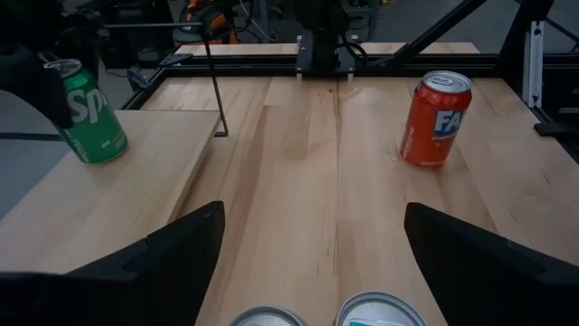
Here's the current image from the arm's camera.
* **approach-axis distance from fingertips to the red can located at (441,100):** 252 millimeters.
